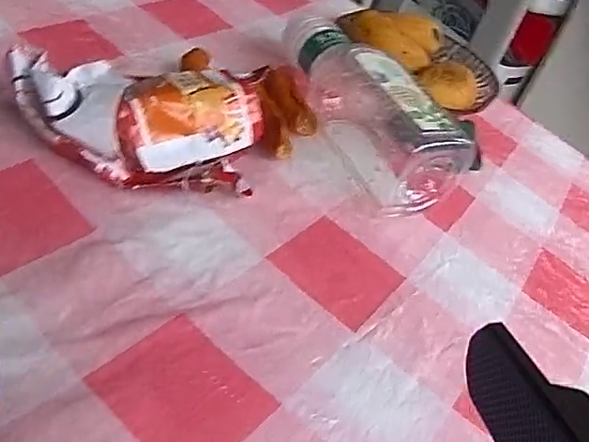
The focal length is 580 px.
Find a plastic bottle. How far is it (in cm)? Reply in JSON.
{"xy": [398, 142], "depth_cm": 30.6}
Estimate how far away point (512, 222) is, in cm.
36.0
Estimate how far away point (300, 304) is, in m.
0.26
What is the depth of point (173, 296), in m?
0.25
